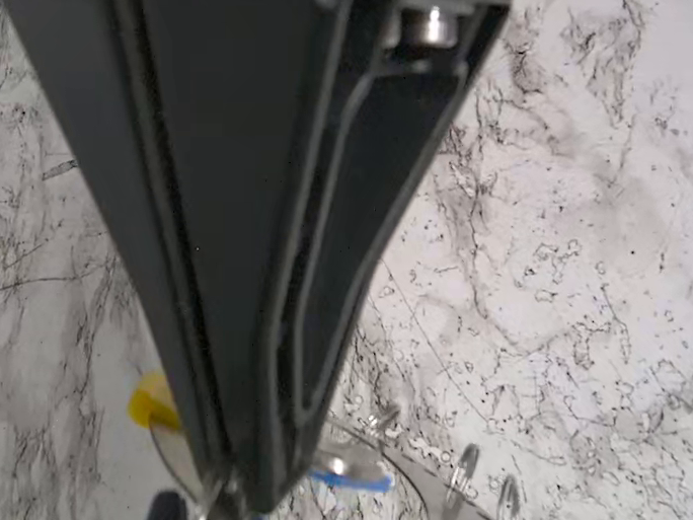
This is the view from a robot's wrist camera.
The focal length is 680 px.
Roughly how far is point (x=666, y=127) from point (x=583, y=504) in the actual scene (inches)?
approx. 7.6 in
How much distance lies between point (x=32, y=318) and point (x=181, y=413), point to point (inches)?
approx. 20.5 in
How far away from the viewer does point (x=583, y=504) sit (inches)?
approx. 15.8 in
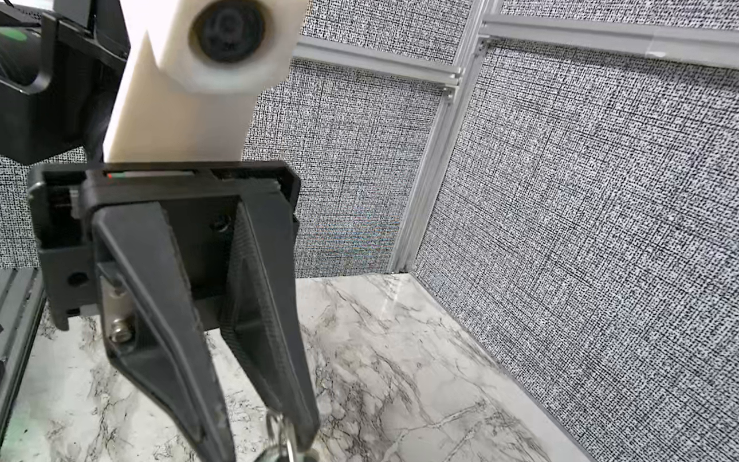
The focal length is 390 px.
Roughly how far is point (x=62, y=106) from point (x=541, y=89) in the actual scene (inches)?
approx. 27.2 in
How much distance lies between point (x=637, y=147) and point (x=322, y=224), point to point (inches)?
approx. 20.2 in
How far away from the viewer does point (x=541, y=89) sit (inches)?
approx. 27.6 in
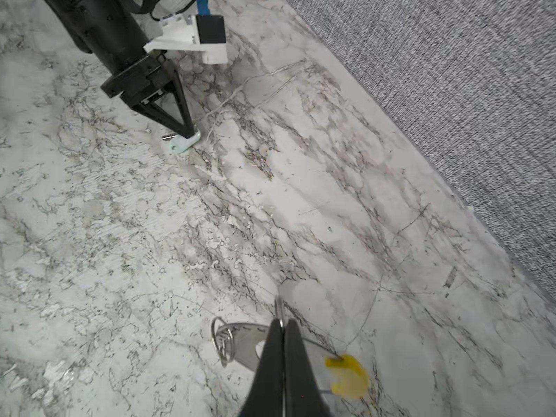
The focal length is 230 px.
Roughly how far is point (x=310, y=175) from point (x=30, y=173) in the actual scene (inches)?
approx. 14.1 in
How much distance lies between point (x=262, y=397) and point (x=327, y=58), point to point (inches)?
approx. 24.0 in
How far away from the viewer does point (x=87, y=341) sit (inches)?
approx. 9.3 in
